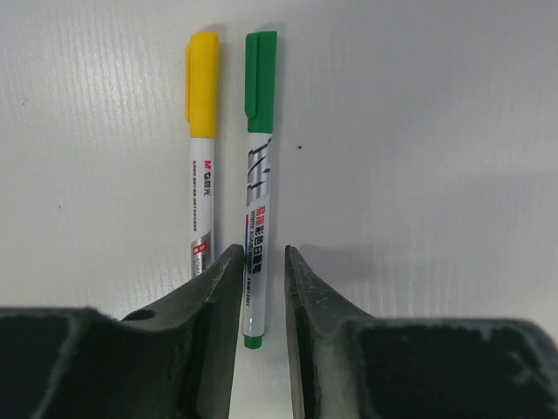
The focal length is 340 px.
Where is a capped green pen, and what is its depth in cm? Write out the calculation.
Position in the image: (259, 175)
Edges: (256, 348), (261, 32)
Size in the image = sqrt((261 - 256)**2 + (348 - 32)**2) = 316 px
Physical size ~ 13.9 cm
Distance = focal length * physical size / size in the image = 340 * 13.9 / 316 = 15.0 cm
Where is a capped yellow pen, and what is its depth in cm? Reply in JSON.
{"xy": [201, 157], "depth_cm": 14.5}
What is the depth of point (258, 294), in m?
0.159
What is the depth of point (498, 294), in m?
0.162
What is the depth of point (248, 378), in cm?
17.2
